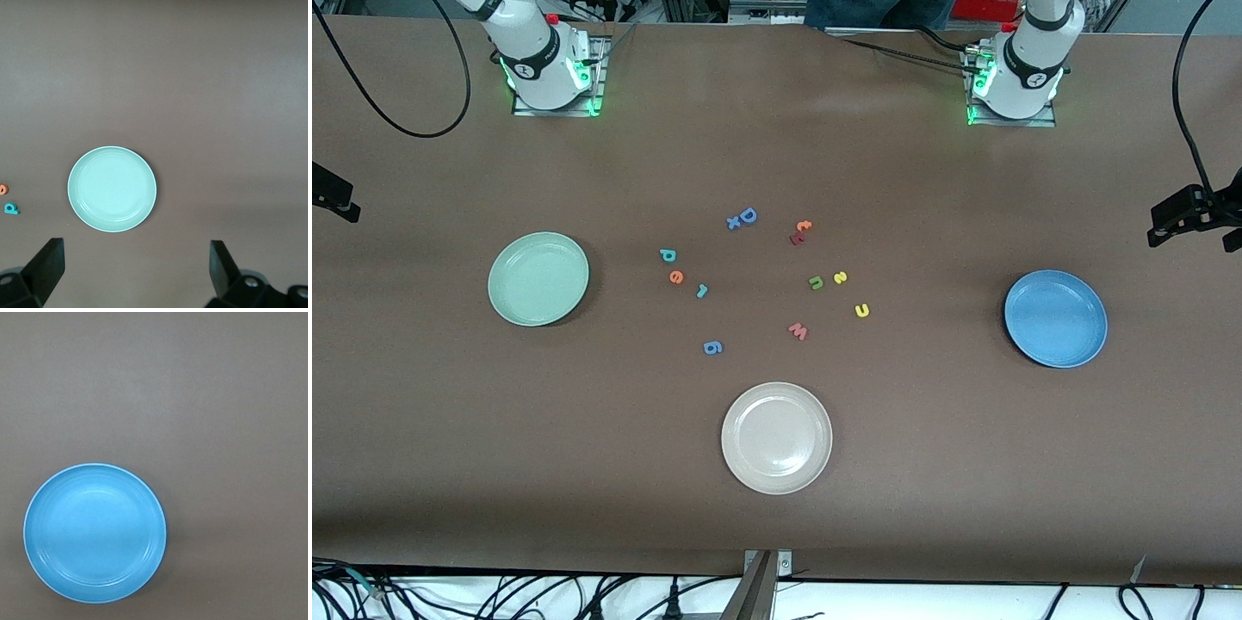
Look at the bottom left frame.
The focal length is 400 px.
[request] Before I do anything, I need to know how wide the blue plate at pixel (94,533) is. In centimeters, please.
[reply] 20.0
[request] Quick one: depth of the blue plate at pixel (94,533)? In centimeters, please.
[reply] 57.7
